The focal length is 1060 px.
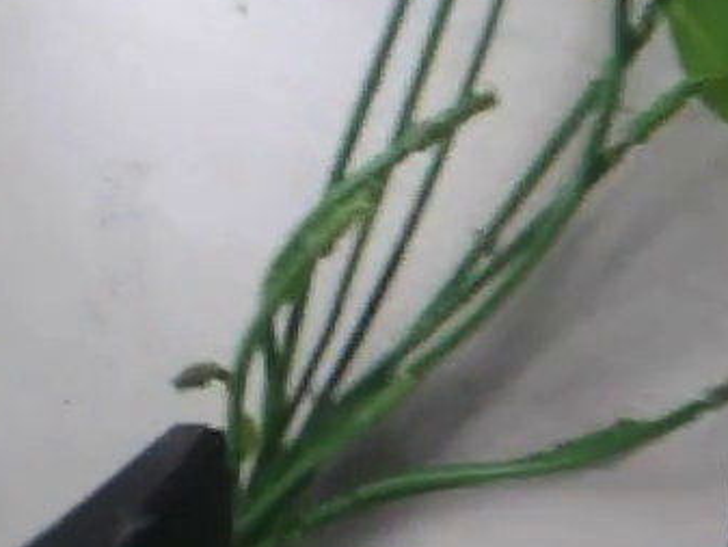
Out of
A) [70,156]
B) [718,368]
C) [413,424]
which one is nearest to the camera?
[718,368]

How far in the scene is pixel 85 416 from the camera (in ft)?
1.023

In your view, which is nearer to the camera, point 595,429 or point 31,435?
point 595,429

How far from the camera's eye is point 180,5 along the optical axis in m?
0.278

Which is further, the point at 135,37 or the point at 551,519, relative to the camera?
the point at 135,37

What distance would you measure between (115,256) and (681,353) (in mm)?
157

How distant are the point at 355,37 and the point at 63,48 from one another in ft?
0.304

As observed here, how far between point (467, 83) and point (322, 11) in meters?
0.043

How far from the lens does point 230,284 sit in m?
0.280

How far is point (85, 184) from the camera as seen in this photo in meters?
0.302

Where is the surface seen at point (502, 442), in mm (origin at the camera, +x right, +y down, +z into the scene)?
(32, 39, 243)

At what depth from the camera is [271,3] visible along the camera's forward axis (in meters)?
0.263

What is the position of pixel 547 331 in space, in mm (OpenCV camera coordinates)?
(41, 13, 235)

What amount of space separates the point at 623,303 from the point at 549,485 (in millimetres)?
45

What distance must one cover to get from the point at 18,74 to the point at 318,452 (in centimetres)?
14.5

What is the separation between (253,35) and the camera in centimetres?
26.7

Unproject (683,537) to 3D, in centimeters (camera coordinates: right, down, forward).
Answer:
(6.7, 5.6, 22.3)

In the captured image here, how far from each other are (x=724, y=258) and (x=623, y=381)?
3.5cm

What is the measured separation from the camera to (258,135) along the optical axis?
0.886ft

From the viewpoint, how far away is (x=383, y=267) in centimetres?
25.5

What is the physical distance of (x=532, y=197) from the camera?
0.233 meters

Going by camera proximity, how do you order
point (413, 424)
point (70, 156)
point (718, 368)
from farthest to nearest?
point (70, 156)
point (413, 424)
point (718, 368)

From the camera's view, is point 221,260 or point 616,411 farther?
point 221,260
